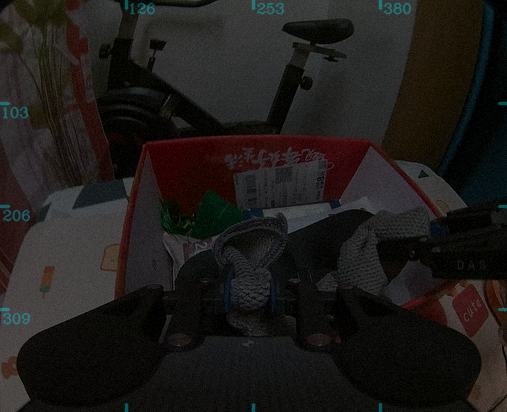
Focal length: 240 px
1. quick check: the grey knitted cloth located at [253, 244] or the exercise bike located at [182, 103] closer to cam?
the grey knitted cloth
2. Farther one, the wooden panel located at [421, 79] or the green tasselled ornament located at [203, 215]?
the wooden panel
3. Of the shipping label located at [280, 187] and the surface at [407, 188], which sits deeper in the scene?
the shipping label located at [280, 187]
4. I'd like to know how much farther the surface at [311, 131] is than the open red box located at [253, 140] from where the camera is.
0.827 meters
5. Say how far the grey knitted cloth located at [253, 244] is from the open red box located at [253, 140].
0.140 meters
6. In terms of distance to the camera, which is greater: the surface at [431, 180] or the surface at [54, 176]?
the surface at [431, 180]
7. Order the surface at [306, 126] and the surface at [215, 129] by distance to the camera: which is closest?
the surface at [215, 129]
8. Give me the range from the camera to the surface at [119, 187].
0.359 meters
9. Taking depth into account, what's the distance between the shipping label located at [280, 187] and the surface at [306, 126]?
0.907 meters
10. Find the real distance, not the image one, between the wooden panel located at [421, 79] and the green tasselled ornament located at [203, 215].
0.639 meters
